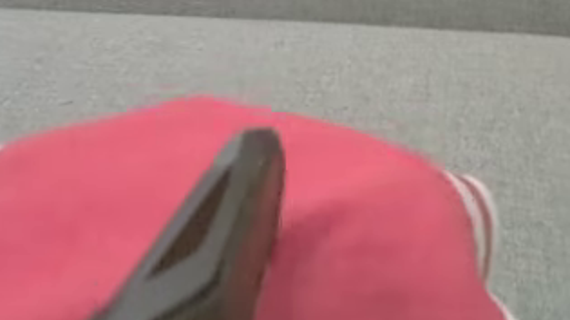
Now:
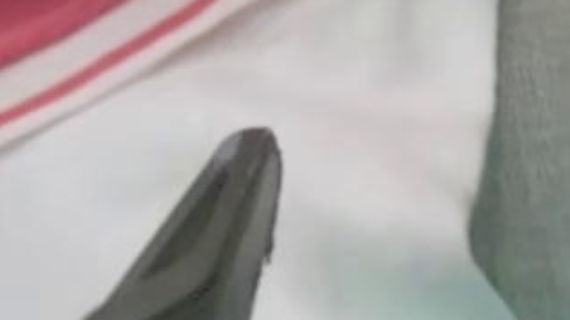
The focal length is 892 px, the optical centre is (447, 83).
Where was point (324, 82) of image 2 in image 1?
out of view
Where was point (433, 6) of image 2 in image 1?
out of view
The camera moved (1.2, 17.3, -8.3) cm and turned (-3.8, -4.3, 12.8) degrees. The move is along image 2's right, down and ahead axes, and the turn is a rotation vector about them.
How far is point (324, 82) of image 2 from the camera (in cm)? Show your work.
Same point in image 1: out of view, so can't triangulate
Depth ≈ 15.3 cm
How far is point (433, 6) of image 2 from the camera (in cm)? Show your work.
Same point in image 1: out of view, so can't triangulate
Depth ≈ 16.3 cm
